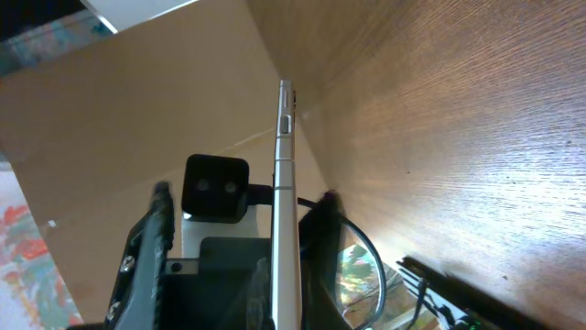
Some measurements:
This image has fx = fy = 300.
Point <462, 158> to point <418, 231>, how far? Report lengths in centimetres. Around 18.3 cm.
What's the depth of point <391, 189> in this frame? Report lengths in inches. Around 17.9 in.
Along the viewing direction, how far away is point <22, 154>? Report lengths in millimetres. Around 760 mm.
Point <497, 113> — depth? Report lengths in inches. Around 8.7 in.
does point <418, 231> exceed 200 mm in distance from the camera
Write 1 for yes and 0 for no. 1
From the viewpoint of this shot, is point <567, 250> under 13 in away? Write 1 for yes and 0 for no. 1
